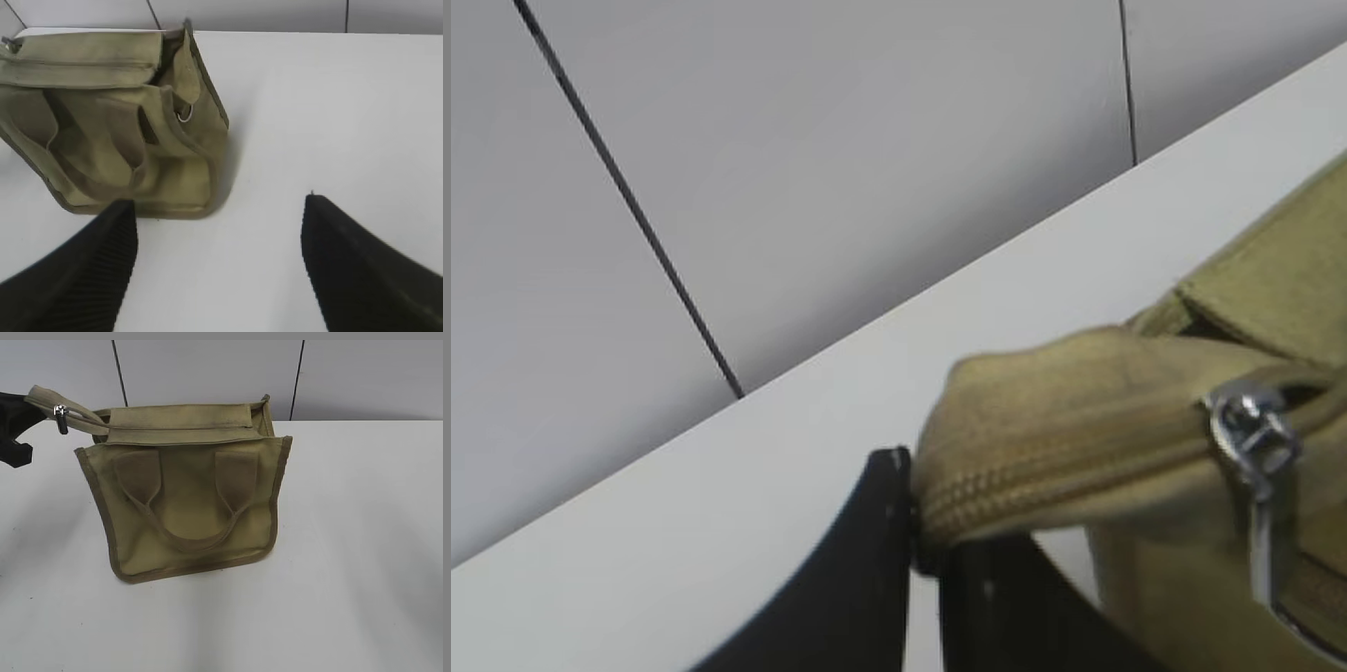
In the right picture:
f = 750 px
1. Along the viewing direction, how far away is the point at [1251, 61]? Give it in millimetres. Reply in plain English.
The estimated depth of the point at [1251, 61] from the camera is 666mm.
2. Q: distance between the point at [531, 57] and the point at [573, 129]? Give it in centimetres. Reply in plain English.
Straight-line distance, the point at [531, 57] to the point at [573, 129]: 3.9cm.
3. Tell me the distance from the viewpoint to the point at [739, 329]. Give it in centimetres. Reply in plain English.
The range from the camera to the point at [739, 329] is 49.8cm.
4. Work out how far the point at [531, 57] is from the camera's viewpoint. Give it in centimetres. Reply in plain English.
Looking through the camera, the point at [531, 57] is about 36.7cm away.
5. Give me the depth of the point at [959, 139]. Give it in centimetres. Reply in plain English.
The point at [959, 139] has a depth from the camera of 53.5cm.
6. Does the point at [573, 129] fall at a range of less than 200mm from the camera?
No
